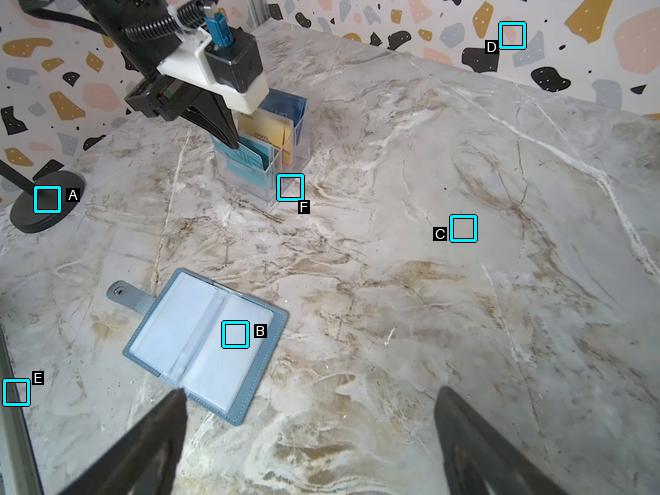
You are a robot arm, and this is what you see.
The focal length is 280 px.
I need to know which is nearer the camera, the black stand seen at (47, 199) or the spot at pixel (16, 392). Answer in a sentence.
That would be the spot at pixel (16, 392).

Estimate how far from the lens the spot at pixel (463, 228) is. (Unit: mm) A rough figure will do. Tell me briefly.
312 mm, roughly.

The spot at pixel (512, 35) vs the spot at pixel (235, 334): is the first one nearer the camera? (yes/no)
No.

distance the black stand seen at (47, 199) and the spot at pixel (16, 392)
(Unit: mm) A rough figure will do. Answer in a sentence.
I'd say 275 mm.

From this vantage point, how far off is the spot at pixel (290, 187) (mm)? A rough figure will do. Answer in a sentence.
It's 375 mm away.

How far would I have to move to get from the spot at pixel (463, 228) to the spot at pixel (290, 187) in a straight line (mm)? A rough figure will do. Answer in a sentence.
It comes to 217 mm.

